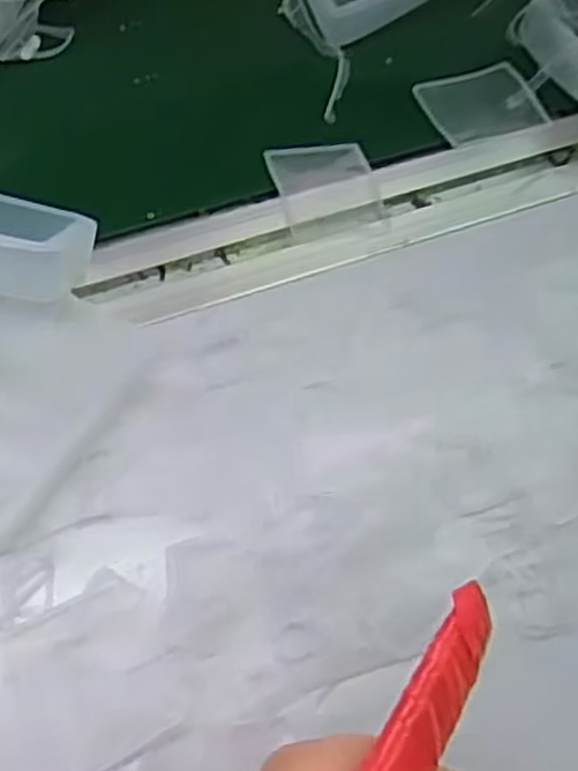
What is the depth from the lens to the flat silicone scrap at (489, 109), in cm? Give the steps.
Edge pixels: (412, 90), (550, 119)
True size across the view ≈ 6.7 cm
Size in the image = √((550 − 412)² + (119 − 90)²) = 141 px
Focal length ≈ 870 px
Depth = focal length × true size / size in the image = 870 × 6.7 / 141 = 41.3 cm
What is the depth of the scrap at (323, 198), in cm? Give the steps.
Edge pixels: (279, 197), (371, 170)
True size across the view ≈ 4.2 cm
Size in the image = √((371 − 279)² + (197 − 170)²) = 96 px
Depth = focal length × true size / size in the image = 870 × 4.2 / 96 = 38.1 cm
